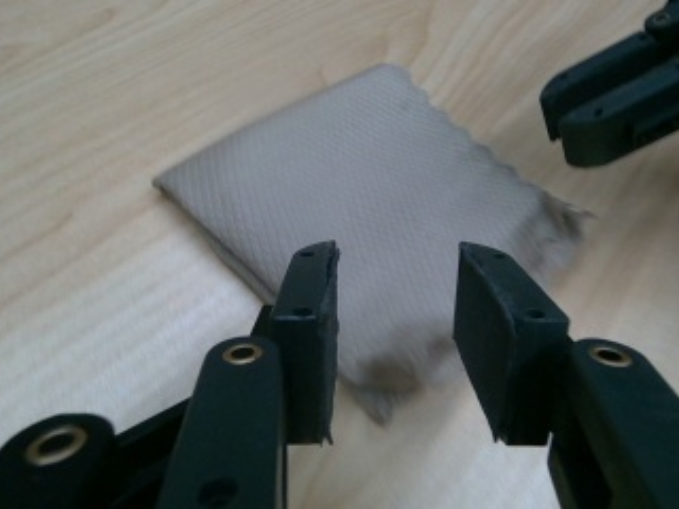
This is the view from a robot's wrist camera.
**Report the depth value at the point at column 60, row 350.**
0.142 m

**Report the depth value at the point at column 124, row 75.**
0.210 m

**Report the depth value at the point at column 340, row 312.**
0.161 m

**Report the depth value at the point at column 145, row 261.**
0.162 m

